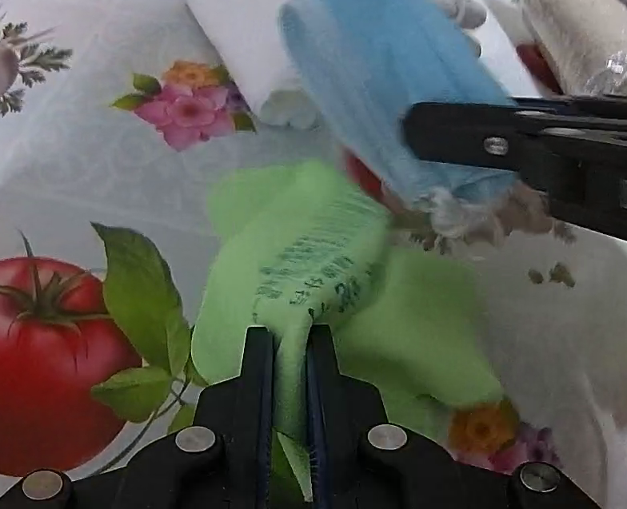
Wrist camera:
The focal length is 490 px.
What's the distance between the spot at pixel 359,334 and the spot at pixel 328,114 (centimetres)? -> 7.3
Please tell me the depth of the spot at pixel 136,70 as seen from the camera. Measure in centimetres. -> 19.1
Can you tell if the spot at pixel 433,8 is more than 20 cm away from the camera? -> No.
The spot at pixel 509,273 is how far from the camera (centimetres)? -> 18.0
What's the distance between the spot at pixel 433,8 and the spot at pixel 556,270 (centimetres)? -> 11.5
